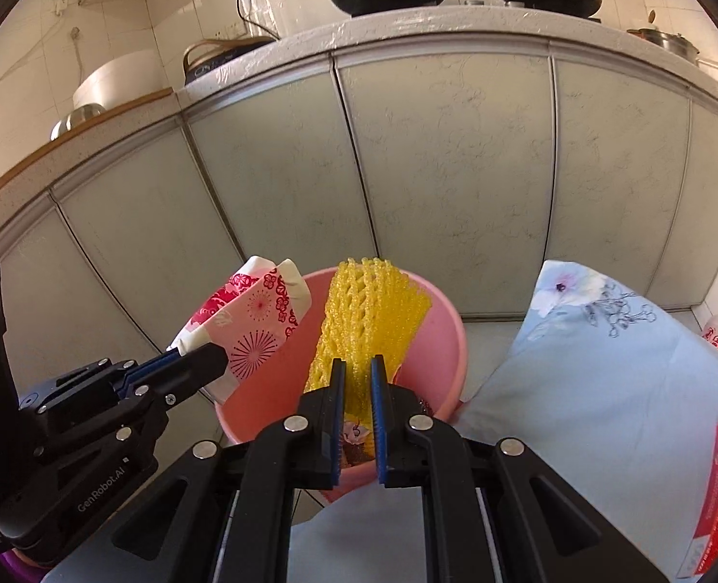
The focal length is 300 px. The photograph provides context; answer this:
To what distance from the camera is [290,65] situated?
16.81 inches

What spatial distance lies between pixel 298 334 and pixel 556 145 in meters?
0.560

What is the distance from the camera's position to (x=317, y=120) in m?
0.506

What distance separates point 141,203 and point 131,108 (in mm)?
205

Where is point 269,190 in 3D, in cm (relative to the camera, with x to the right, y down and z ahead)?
(-20.5, -23.2, 63.4)

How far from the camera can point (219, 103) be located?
497mm

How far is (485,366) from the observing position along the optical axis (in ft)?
2.272

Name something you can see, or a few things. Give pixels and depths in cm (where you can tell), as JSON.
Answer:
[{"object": "cloth", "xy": [596, 381], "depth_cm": 16.7}, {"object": "box", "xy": [717, 492]}, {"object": "foam net", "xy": [369, 309]}]

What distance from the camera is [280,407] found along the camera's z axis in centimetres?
32.3

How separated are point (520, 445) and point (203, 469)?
0.083 m

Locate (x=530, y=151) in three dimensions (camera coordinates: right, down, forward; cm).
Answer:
(32.5, -26.4, 45.1)

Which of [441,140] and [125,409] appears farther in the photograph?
[441,140]

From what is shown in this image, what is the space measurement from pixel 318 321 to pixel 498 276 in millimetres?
505

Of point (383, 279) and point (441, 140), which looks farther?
point (441, 140)

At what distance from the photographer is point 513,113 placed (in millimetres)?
412

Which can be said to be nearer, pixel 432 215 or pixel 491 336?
pixel 432 215

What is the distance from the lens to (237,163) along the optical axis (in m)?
0.599

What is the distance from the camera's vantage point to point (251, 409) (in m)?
0.263
